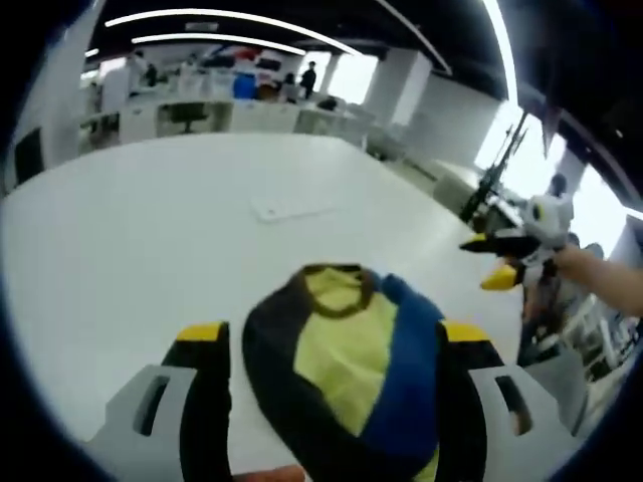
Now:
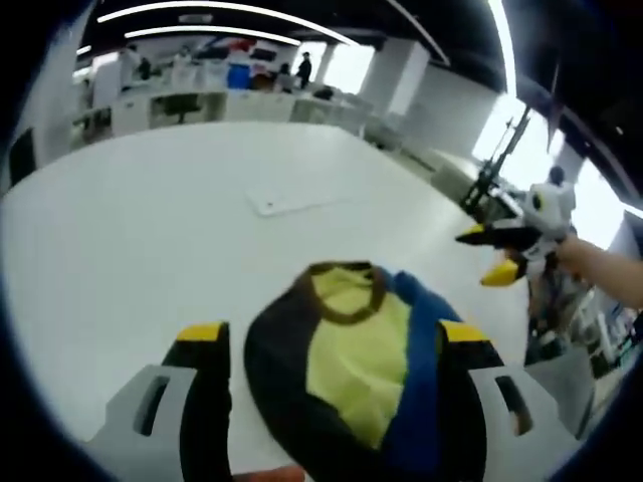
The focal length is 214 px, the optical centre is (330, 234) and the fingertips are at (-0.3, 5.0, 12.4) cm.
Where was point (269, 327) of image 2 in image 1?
[265, 317]
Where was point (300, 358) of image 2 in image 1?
[291, 345]
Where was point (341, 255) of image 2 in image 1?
[334, 258]
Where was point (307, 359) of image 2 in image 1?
[297, 346]
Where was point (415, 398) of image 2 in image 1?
[397, 389]
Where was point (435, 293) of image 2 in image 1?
[423, 295]
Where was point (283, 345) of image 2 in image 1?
[277, 334]
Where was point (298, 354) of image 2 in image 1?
[290, 342]
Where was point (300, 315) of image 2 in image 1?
[294, 309]
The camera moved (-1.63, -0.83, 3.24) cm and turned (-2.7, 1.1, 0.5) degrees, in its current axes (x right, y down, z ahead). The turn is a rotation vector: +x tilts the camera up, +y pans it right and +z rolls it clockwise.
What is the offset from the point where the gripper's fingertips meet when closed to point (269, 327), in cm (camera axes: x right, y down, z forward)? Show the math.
Match in image 1: (265, 317)
Lens distortion: too large to triangulate
Estimated depth ≈ 19.2 cm
Right of the camera ≈ -6.0 cm
Down from the camera ≈ 9.2 cm
Offset = (right, down, depth) − fingertips = (-6.0, 9.2, 19.2) − (-0.3, 5.0, 12.4) = (-5.7, 4.2, 6.8) cm
If I closed now, would that point be between the fingertips? no
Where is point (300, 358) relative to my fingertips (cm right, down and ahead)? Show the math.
Match in image 1: (291, 345)
Lens distortion: too large to triangulate
Estimated depth ≈ 17.4 cm
Right of the camera ≈ -2.7 cm
Down from the camera ≈ 11.6 cm
Offset = (right, down, depth) − fingertips = (-2.7, 11.6, 17.4) − (-0.3, 5.0, 12.4) = (-2.4, 6.6, 5.0) cm
If I closed now, would that point be between the fingertips? no
